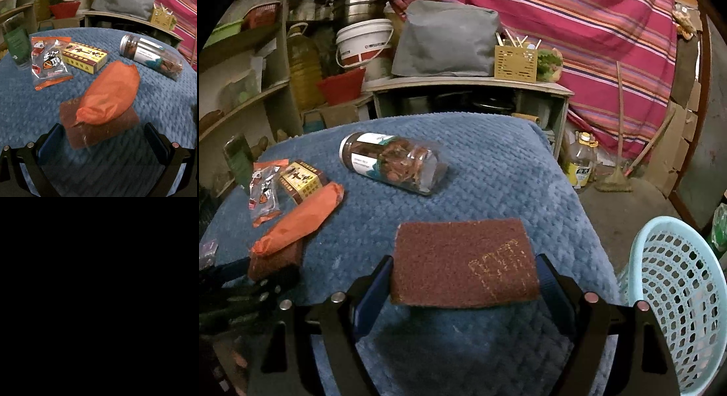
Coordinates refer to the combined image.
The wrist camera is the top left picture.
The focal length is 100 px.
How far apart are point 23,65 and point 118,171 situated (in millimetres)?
257

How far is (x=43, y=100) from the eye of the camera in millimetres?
133

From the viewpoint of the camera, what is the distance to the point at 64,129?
109mm

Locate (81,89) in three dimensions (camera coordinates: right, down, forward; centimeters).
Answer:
(-2.6, -1.4, 15.0)

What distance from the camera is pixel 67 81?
6.23 inches

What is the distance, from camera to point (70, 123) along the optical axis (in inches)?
4.10

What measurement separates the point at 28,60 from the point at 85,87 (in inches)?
6.06

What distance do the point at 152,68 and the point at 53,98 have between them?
0.201m

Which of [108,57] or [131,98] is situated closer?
[131,98]

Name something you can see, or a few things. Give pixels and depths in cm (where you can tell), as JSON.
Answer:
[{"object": "snack bag", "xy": [49, 60], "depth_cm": 15.1}, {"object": "clear jar", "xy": [151, 56]}, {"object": "orange wrapper", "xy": [112, 93], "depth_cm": 12.8}, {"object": "green bottle", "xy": [16, 46]}, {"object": "yellow box", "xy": [85, 57], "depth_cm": 16.4}]

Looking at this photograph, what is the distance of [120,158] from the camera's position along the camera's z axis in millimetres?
93

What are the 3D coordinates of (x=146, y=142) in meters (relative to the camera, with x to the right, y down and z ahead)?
(0.057, 0.053, 0.102)

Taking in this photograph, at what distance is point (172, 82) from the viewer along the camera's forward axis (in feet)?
0.572

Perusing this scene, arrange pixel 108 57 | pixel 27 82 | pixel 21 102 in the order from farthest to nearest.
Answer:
pixel 108 57 → pixel 27 82 → pixel 21 102

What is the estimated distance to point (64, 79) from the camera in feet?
0.516

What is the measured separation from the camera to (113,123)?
0.345 ft

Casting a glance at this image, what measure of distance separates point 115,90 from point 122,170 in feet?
0.325

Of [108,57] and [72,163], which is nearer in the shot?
[72,163]
